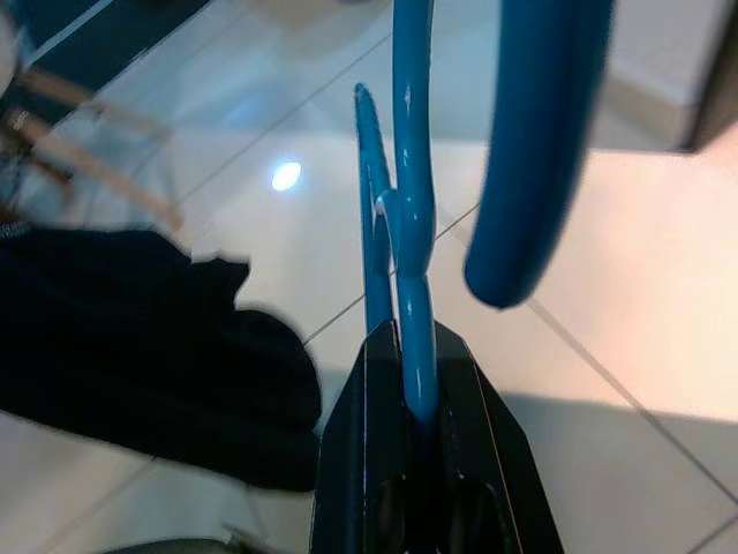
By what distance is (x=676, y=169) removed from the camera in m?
0.800

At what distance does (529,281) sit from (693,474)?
2.409 feet

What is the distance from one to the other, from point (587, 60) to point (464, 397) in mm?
49

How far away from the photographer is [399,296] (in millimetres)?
80

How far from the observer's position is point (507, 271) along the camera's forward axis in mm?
63

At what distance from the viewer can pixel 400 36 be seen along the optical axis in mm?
86

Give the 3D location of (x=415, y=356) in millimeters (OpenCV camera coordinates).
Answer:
(8, 14, 75)

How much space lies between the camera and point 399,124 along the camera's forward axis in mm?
83

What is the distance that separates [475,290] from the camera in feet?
0.214

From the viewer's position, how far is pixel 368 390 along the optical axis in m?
0.073

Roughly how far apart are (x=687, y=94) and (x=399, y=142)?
3.004 feet

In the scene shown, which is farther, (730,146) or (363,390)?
(730,146)

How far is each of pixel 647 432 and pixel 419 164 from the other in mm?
732

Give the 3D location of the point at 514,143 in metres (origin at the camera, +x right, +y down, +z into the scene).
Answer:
(0.017, -0.014, 0.053)

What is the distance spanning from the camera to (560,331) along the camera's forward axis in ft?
2.485

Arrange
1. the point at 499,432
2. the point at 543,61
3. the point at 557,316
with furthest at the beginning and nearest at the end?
the point at 557,316 > the point at 499,432 > the point at 543,61

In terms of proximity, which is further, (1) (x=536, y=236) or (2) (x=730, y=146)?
(2) (x=730, y=146)
